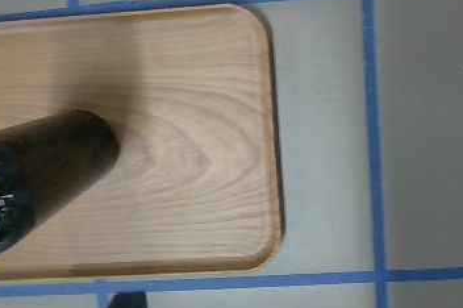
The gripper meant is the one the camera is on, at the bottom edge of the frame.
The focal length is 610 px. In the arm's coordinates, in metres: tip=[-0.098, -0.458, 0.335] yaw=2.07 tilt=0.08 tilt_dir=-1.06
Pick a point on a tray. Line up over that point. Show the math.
Tray: at (178, 78)
Spot straight below the gripper: (332, 112)
Error right in the picture ≈ -0.127 m
Error up in the picture ≈ 0.027 m
Picture right, in the arm's axes = (cos(yaw), sin(yaw)) = (cos(2.07), sin(2.07)) = (-0.479, 0.878)
Picture up, in the arm's axes = (-sin(yaw), cos(yaw)) = (-0.878, -0.479)
Move = error right * picture right + error up * picture up = -0.127 * (-0.479, 0.878) + 0.027 * (-0.878, -0.479) = (0.037, -0.124) m
Target = tip + move = (-0.098, -0.458) + (0.037, -0.124) = (-0.061, -0.582) m
Length of the move = sqrt(0.037^2 + (-0.124)^2) = 0.129 m
Already lined up (within 0.02 m)? 0.129 >= 0.02, so no
